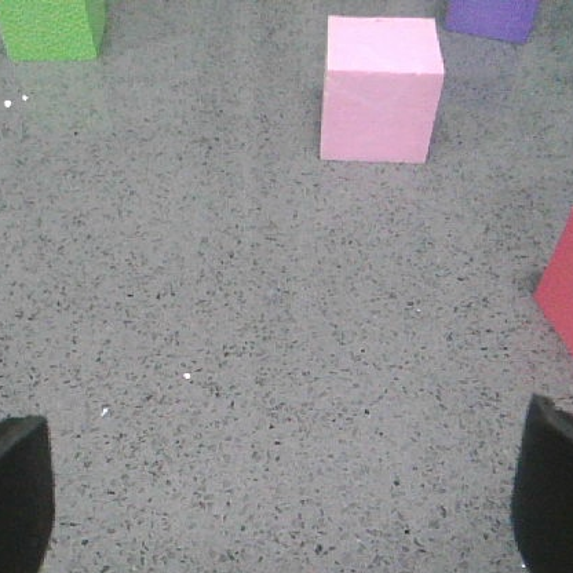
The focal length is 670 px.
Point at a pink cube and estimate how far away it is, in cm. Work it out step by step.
Location: (384, 68)
Edge pixels: (323, 86), (439, 92)
Span in pixels = √((439 − 323)² + (92 − 86)²) = 116 px
True span ≈ 6.2 cm
Distance = focal length × true span ÷ span in pixels = 670 × 6.2 ÷ 116 = 35.8 cm
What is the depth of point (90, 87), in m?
0.453
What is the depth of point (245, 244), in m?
0.354
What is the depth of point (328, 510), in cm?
25.9
